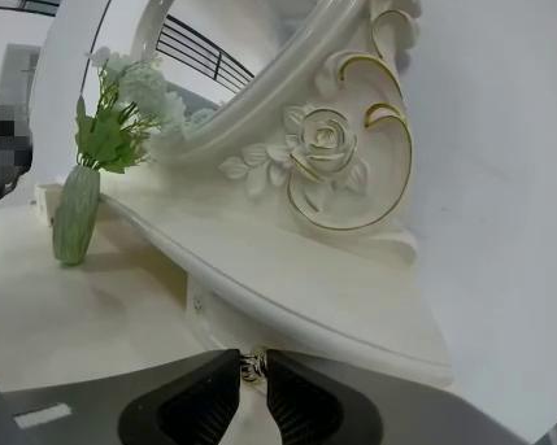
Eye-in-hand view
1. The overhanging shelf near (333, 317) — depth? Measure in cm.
Depth: 8.4 cm.
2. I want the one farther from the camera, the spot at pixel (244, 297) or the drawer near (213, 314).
The drawer near (213, 314) is further away.
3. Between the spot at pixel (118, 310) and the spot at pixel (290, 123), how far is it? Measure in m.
Straight line: 0.264 m.
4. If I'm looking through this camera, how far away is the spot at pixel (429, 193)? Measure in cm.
18.3 cm or so.
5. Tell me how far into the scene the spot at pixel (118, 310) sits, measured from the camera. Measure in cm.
14.2 cm from the camera.
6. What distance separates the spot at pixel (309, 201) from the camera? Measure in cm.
Looks like 20.7 cm.
